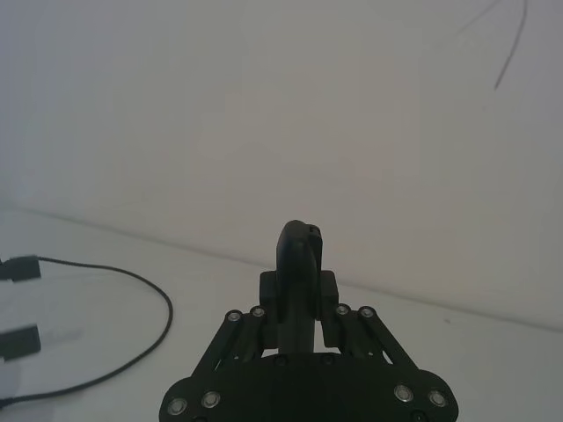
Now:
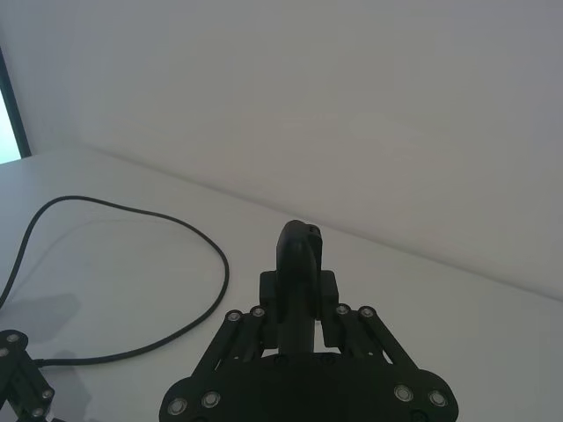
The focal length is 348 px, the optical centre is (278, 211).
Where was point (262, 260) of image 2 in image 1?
[198, 302]
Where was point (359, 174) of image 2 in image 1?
[275, 228]
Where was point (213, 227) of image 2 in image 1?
[155, 277]
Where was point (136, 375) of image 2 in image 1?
[93, 402]
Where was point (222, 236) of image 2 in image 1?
[163, 284]
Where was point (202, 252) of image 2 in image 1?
[147, 299]
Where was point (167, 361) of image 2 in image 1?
[119, 388]
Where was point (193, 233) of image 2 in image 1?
[137, 283]
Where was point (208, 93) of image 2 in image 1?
[151, 164]
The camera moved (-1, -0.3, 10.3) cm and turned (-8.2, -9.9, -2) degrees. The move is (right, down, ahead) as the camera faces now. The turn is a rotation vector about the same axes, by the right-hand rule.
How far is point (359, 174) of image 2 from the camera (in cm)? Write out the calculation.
Same point in image 1: (275, 228)
Lens distortion: small
Without the rotation = (275, 228) rotated by (8.2, 9.9, 2) degrees = (336, 179)
Disparity in x = 336 - 359 = -23 px
Pixels from centre = 336 - 278 = 58 px
Depth = (focal length * move right - pixels from centre * move ahead) / disparity = (348 * (-1) - 58 * 10.3) / (-23) = (-348 - 597.4) / (-23) = -945.4 / (-23) = 41.1 cm
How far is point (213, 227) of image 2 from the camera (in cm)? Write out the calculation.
Same point in image 1: (155, 277)
Lens distortion: small
Without the rotation = (155, 277) rotated by (8.2, 9.9, 2) degrees = (220, 222)
Disparity in x = 220 - 213 = 7 px, too small to triangulate
Depth by eye ≈ 42.7 cm
